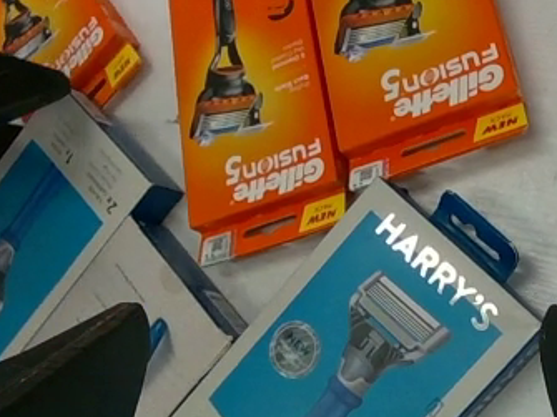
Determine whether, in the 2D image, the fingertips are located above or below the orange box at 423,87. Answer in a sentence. In the 2D image, the fingertips are below the orange box at 423,87.
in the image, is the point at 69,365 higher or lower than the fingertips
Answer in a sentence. In the image, the point at 69,365 appears lower than the fingertips.
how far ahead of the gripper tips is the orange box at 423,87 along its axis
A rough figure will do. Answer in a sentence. The orange box at 423,87 lies ahead of the gripper tips, along the gripper axis, by 19 cm.
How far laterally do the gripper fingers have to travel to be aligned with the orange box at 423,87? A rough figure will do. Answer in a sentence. The TCP must translate sideways to align with the orange box at 423,87, by 4 cm right.
